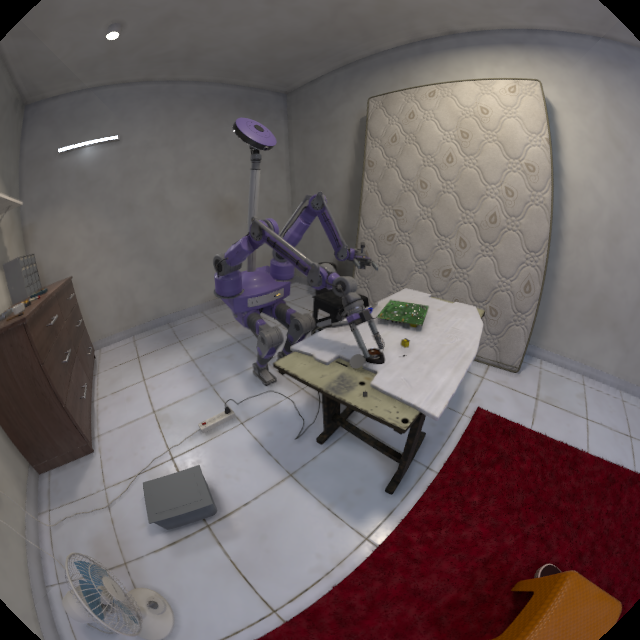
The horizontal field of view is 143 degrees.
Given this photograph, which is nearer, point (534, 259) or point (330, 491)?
point (330, 491)

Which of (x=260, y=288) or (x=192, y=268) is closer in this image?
(x=260, y=288)

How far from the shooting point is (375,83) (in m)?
1.59

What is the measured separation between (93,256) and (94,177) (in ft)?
2.42

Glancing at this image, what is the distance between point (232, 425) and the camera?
1153 millimetres

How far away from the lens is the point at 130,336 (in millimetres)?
2075

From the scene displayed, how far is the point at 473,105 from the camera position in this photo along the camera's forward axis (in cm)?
104.2

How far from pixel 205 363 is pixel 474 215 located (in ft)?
6.76

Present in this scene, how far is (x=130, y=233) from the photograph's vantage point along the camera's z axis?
182.9 cm

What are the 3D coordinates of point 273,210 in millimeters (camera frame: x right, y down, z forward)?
(-558, -1314, 2845)

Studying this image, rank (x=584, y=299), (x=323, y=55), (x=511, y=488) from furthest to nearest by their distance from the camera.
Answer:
(x=323, y=55) > (x=584, y=299) > (x=511, y=488)

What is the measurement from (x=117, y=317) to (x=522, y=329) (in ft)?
10.90

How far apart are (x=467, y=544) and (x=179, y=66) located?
3655mm

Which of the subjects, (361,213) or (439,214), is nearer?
(439,214)

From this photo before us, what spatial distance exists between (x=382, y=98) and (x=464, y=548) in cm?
273.9

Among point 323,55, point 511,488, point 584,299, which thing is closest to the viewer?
point 511,488

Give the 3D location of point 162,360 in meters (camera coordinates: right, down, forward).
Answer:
(-1.216, 0.313, 1.701)

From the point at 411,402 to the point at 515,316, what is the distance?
1197 mm

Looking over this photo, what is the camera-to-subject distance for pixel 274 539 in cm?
63.7

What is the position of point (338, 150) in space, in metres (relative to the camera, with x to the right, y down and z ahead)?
(0.188, -1.722, 2.202)

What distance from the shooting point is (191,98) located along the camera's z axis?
5.516 feet

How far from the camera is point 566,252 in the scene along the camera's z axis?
3.618 feet

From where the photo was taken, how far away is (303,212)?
130.9 cm
